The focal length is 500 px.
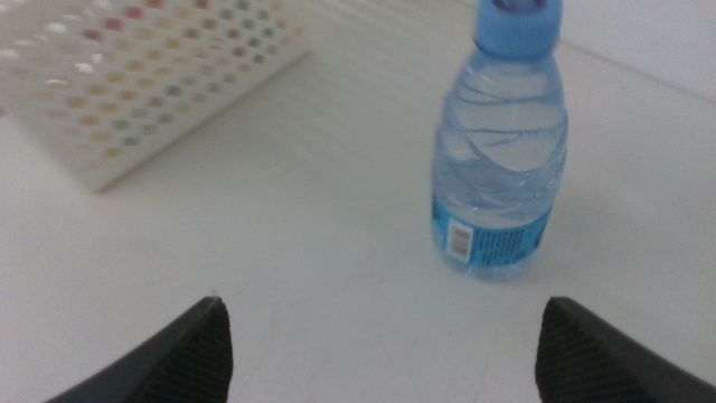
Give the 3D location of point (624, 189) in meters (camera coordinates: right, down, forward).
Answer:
(0.181, -0.010, 0.335)

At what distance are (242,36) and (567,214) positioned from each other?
27.7cm

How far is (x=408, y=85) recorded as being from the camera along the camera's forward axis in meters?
0.422

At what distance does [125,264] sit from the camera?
33.2 cm

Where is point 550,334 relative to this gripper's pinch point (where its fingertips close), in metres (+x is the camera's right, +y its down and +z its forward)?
(0.036, -0.004, -0.008)

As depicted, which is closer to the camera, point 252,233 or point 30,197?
point 252,233

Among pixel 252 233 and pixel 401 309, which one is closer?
pixel 401 309

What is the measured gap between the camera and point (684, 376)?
82mm

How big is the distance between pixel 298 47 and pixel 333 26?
4.9 centimetres

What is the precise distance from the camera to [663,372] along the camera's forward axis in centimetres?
8.3

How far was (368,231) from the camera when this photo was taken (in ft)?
1.090

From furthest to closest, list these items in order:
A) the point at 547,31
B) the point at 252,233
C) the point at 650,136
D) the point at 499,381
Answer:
the point at 650,136, the point at 252,233, the point at 499,381, the point at 547,31

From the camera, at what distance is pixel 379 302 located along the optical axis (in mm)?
299

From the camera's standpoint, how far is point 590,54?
0.425 metres

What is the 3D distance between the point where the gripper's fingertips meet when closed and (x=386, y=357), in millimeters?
169

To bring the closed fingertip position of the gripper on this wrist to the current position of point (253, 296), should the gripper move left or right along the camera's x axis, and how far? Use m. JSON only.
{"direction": "left", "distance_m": 0.067}

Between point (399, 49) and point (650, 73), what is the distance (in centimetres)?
20.3

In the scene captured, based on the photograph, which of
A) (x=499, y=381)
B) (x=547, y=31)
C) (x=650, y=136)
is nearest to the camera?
(x=547, y=31)

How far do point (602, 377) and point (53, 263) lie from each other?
34.6cm

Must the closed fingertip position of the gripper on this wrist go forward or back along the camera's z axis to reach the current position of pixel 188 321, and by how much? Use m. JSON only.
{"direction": "back", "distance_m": 0.017}

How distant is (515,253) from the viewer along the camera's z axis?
281mm

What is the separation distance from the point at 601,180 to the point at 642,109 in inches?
3.28

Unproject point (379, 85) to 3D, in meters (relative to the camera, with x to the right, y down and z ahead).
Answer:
(0.024, -0.100, 0.426)

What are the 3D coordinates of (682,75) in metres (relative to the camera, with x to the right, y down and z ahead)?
(0.253, -0.098, 0.386)

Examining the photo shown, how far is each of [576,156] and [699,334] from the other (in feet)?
0.448

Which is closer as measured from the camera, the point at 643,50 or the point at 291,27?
the point at 643,50

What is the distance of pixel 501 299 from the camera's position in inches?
11.59
